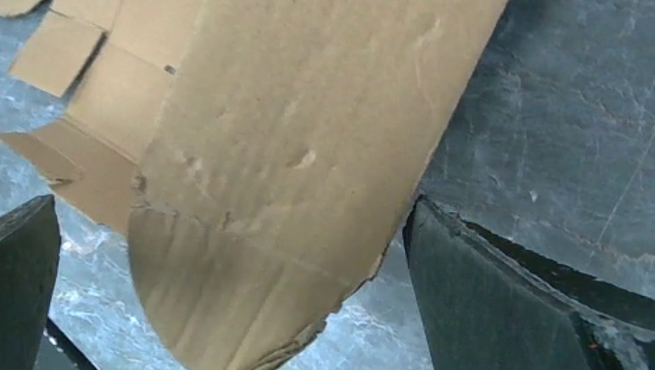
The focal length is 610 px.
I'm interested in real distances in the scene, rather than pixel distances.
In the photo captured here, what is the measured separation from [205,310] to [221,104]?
5.1 cm

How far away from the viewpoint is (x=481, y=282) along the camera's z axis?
109 mm

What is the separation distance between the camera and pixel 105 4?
0.41m

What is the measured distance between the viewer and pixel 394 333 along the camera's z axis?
0.32m

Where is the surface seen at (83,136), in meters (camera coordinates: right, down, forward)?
(-0.168, -0.033, 0.394)

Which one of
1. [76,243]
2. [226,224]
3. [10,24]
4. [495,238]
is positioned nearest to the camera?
[495,238]

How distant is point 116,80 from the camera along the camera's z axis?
40.1 centimetres

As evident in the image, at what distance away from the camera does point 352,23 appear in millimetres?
130

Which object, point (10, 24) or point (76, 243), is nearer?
point (76, 243)

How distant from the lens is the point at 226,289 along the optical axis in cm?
14.4

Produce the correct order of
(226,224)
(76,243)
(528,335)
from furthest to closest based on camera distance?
(76,243)
(226,224)
(528,335)

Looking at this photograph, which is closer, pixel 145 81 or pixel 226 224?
pixel 226 224

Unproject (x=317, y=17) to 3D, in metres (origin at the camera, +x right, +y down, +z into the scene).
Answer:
(-0.002, -0.036, 0.130)

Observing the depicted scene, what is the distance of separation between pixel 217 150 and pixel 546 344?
77 mm

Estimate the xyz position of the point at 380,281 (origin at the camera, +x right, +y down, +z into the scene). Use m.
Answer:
(0.026, 0.049, 0.322)

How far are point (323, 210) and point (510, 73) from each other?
218 mm

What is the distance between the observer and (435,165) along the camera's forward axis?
327 millimetres

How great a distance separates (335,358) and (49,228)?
212mm

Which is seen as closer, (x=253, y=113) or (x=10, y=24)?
(x=253, y=113)

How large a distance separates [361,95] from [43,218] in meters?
0.08

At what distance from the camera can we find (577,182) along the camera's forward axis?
306 millimetres

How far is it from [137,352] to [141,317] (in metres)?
0.02

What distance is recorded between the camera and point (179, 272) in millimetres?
144
